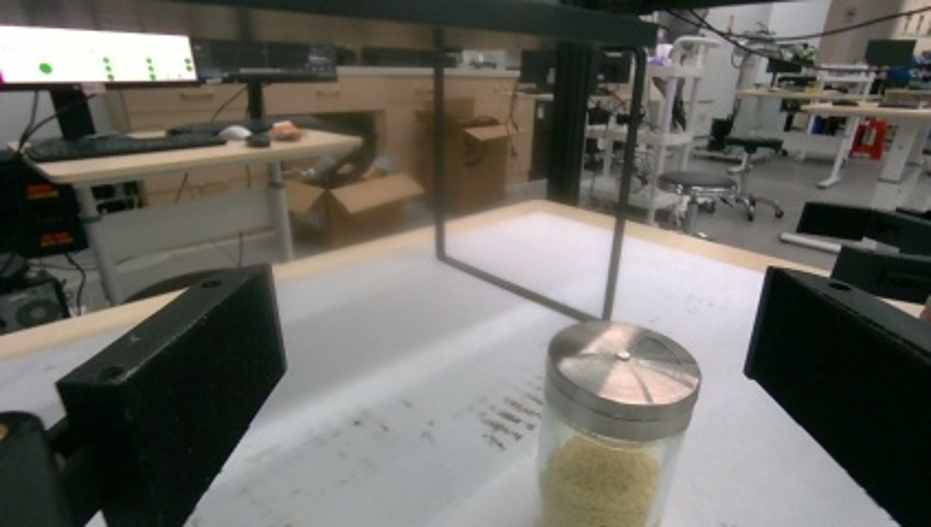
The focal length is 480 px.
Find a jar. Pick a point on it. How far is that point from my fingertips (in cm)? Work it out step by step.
Where the fingertips would meet: at (507, 296), depth ≈ 11.4 cm
Jar: at (618, 433), depth ≈ 14.2 cm
Ahead = object depth - fingertip depth = 14.2 - 11.4 = 2.8 cm
Right of the fingertips ≈ 3.6 cm
Down from the fingertips ≈ 4.3 cm
Distance = √(ahead² + right² + down²) = √(2.8² + 3.6² + 4.3²) = 6.3 cm
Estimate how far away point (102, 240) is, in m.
1.37
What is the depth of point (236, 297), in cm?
7.7
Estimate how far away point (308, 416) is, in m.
0.28
